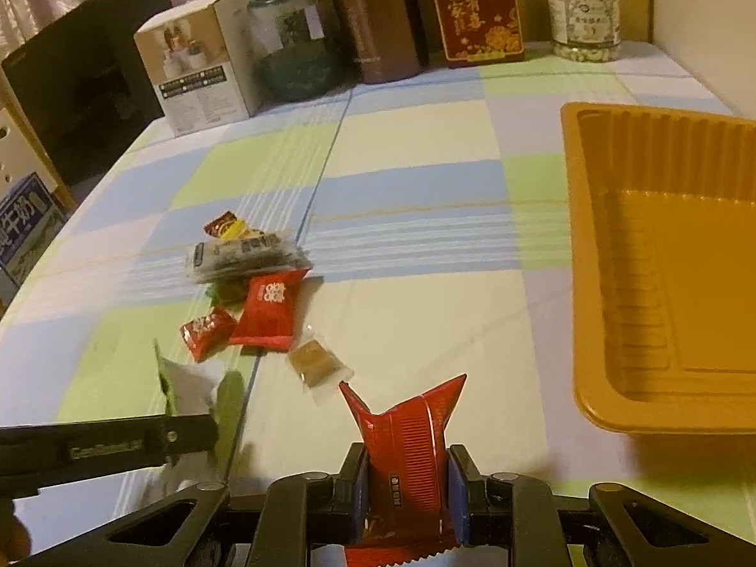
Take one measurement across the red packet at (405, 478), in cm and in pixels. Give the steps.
Physical size ≈ 4.6 cm
Endpoints: (403, 402), (408, 561)
Apparent size = sqrt((408 - 403)^2 + (561 - 402)^2) = 159 px
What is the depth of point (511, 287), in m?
0.299
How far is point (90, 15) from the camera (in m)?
0.584
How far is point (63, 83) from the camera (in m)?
0.686
